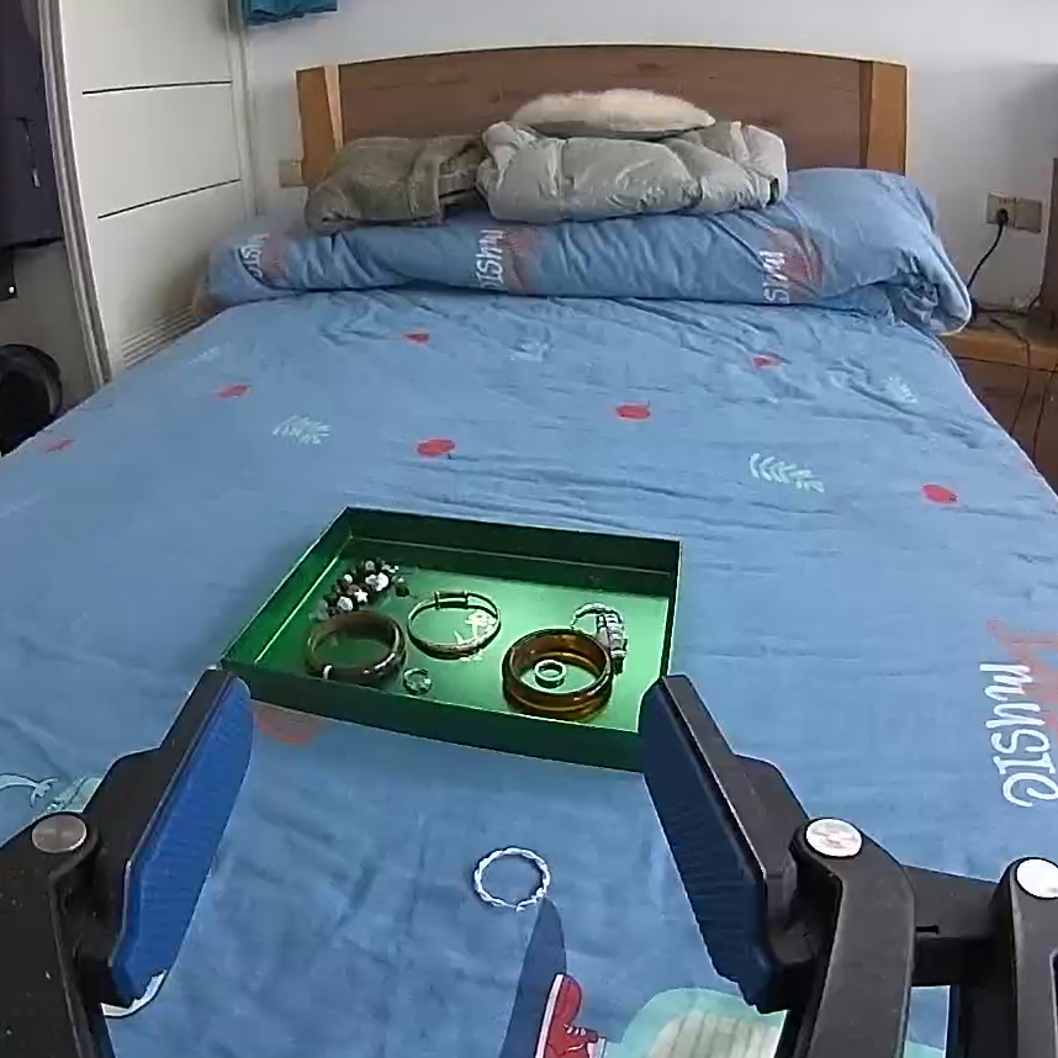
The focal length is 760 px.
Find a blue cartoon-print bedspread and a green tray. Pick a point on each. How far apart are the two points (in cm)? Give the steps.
Blue cartoon-print bedspread: pixel (363, 1056), depth ≈ 28.7 cm
Green tray: pixel (527, 571), depth ≈ 62.8 cm
Offset in the image plane ≈ 22.8 cm
Depth offset = 62.8 - 28.7 = 34.1 cm
Distance = √(offset in the image plane² + depth offset²) = √(22.8² + 34.1²) = 41.0 cm
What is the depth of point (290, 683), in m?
0.491
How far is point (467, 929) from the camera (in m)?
0.347
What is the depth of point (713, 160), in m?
1.307
